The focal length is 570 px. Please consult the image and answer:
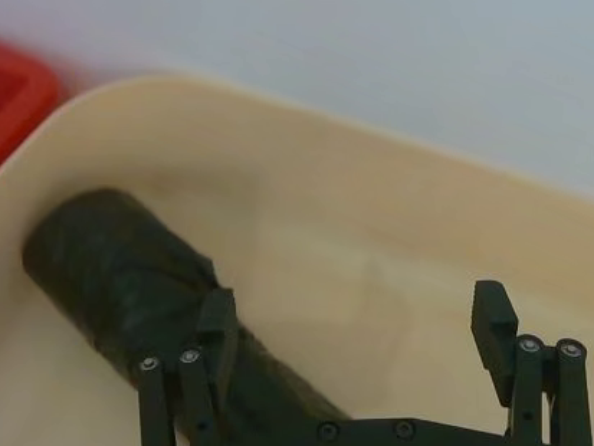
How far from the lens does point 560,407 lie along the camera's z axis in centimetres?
13.0

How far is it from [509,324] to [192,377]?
0.085 metres

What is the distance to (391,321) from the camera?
0.878 ft

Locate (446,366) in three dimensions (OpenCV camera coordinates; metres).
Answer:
(0.068, 0.065, 0.259)

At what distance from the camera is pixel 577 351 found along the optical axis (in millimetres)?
143

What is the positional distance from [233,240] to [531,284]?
0.144 m

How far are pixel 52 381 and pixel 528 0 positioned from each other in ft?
0.739

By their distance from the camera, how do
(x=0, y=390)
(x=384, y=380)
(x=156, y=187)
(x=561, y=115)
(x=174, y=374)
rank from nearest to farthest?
(x=174, y=374) → (x=561, y=115) → (x=0, y=390) → (x=384, y=380) → (x=156, y=187)

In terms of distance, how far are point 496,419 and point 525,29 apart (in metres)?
0.167

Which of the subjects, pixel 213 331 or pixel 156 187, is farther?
pixel 156 187

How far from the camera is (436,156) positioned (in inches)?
8.98

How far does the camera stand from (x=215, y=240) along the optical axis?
27.5 cm

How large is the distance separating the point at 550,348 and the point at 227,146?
0.160 metres

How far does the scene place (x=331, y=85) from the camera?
22.3cm

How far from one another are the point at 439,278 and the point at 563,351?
13.4cm

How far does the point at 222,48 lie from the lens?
0.228m

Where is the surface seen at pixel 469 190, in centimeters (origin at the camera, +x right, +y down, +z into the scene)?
(7.4, -1.4, 23.7)

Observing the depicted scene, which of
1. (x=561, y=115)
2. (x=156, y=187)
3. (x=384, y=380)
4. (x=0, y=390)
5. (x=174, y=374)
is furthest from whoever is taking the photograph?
(x=156, y=187)

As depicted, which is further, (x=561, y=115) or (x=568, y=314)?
(x=568, y=314)

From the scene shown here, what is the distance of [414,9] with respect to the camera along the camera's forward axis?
0.187 metres

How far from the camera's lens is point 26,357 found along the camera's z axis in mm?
234

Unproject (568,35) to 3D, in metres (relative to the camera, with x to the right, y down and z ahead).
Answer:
(0.089, -0.062, 0.176)
